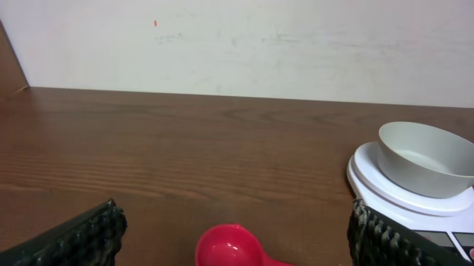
the pale bowl located at <425, 158> forward offset from the jaw tips along the approach axis (cm):
22.3
fingertip-to-red scoop located at <231, 250> distance (cm):
17.3
side shift to align with the pale bowl located at <425, 158> (cm):
right by 26.8
